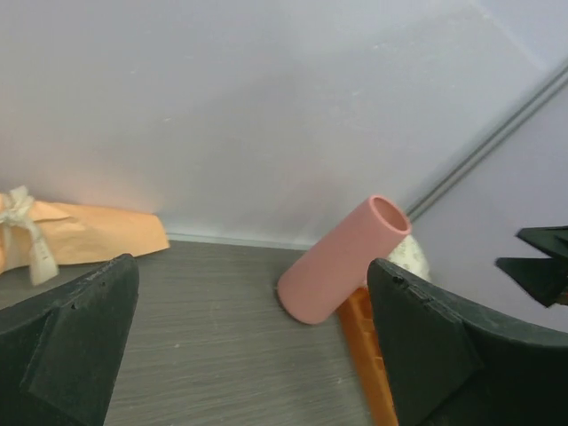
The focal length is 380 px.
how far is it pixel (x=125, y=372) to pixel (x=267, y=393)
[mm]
227 millimeters.

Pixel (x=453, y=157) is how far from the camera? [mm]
921 millimeters.

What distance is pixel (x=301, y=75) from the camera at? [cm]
58.8 centimeters.

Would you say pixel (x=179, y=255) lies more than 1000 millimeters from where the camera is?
Nope.

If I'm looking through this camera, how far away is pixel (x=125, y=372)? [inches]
19.9 inches.

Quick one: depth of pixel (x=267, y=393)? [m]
0.608 meters.

